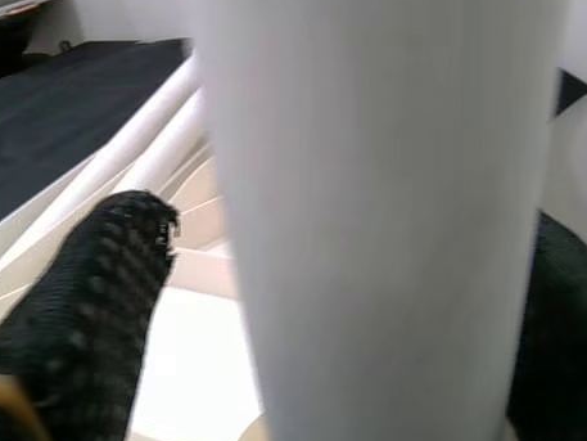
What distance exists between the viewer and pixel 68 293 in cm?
6.7

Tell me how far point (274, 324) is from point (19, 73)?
0.861m

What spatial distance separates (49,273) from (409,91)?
5.4 cm

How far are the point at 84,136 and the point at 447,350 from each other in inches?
21.48

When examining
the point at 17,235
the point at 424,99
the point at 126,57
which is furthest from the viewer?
the point at 126,57

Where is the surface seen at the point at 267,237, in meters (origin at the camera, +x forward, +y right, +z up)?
(0.060, -0.003, -0.002)

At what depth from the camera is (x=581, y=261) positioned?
6.9 centimetres

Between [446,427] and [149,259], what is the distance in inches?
1.95

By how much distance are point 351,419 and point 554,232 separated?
3.8cm

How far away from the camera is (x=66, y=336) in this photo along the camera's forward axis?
64 mm

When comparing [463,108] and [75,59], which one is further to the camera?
[75,59]

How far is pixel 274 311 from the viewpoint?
6.5 cm

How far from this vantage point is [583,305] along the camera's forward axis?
0.065 metres

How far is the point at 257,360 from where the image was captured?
0.235 feet

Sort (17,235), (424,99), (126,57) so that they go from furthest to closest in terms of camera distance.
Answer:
(126,57) > (17,235) > (424,99)

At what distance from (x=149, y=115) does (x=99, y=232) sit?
1.300 feet

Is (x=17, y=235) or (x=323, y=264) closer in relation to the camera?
(x=323, y=264)

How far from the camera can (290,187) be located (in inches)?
2.24

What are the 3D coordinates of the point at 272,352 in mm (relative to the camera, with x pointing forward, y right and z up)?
(68, -3, -17)

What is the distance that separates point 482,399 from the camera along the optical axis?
6.6 centimetres

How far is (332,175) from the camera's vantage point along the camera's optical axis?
5.6cm

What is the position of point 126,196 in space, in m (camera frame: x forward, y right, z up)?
(0.090, -0.029, 0.004)

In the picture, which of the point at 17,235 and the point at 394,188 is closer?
the point at 394,188
